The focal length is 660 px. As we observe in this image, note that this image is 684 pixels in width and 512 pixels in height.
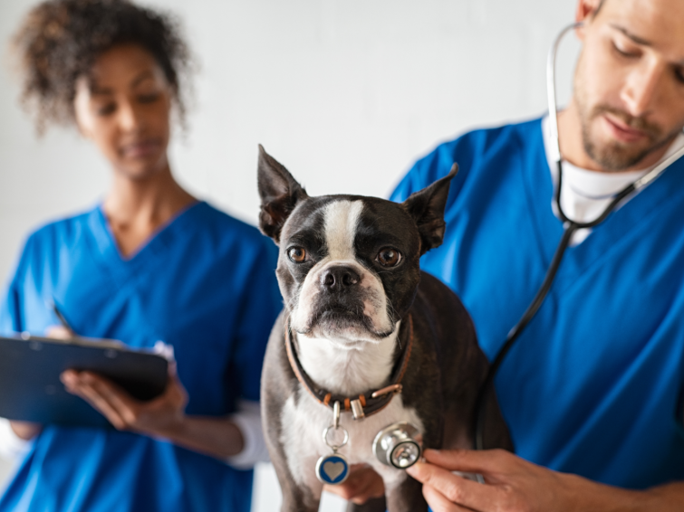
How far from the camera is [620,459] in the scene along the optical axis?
40.4 inches

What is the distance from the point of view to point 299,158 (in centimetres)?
186

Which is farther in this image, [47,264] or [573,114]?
[47,264]

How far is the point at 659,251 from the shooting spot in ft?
3.42

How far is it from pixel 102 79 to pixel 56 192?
2.97ft

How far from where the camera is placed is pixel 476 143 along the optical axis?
1.10 meters

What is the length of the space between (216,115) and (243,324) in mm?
828

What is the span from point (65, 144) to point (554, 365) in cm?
181

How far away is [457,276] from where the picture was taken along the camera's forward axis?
1065mm

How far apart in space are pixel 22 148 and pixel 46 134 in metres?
0.13

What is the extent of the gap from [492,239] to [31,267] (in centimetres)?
112

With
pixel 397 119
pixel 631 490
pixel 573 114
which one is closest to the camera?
pixel 631 490

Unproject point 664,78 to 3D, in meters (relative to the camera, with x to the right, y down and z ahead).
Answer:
(0.45, -0.25, 0.93)

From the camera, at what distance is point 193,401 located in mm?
1445

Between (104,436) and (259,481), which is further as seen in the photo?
(259,481)

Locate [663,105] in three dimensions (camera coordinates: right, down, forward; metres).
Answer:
(0.46, -0.22, 0.95)

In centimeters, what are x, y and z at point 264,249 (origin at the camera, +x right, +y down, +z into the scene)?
(-17, -2, 146)

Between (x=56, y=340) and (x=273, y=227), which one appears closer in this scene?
(x=273, y=227)

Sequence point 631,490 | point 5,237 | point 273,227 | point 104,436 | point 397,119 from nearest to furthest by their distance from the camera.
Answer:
point 273,227 → point 631,490 → point 104,436 → point 397,119 → point 5,237

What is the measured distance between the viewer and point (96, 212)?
5.13 ft

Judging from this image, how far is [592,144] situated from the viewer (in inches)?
39.6

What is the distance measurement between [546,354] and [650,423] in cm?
18

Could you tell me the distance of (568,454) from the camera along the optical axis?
102 centimetres
